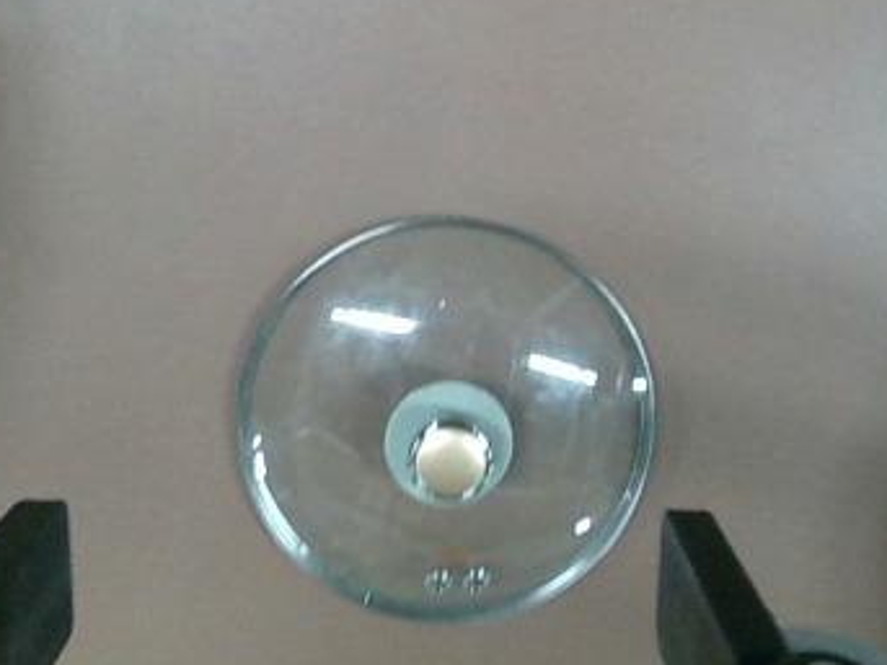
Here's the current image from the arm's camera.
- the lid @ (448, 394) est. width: 24.0 centimeters
